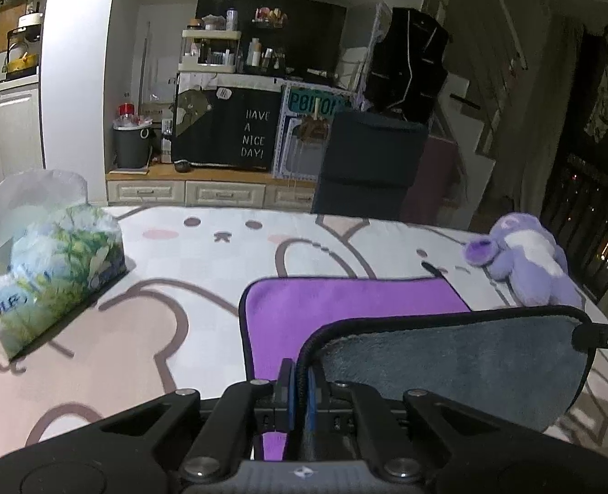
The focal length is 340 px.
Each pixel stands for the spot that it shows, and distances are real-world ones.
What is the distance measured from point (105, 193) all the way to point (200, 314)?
1951mm

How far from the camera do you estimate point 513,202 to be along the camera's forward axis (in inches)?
107.74

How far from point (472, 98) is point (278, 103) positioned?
4.234 feet

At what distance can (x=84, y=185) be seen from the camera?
12.09 inches

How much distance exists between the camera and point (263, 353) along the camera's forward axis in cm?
29.2

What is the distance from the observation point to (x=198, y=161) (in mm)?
1991

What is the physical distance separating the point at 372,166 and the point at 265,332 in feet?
3.245

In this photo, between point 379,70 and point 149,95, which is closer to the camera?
point 379,70

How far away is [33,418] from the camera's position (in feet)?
0.591

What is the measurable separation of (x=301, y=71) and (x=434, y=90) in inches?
33.96

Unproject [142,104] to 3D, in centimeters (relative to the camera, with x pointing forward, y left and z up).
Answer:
(201.5, 109.3, 101.3)

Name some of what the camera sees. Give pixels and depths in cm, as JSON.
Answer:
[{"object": "purple towel", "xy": [349, 301], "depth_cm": 37.6}, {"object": "tissue pack", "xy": [48, 266], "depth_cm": 24.2}, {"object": "bear-print tabletop", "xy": [130, 333], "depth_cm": 28.2}]

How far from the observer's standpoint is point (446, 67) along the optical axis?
1.827 m

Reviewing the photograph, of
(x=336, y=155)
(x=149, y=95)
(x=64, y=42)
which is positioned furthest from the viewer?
(x=149, y=95)

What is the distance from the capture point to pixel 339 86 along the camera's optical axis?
2079 millimetres

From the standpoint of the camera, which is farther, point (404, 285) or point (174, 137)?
point (174, 137)

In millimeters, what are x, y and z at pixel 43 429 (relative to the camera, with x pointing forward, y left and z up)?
(177, 204, -133)

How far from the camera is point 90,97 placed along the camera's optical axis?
1522 millimetres
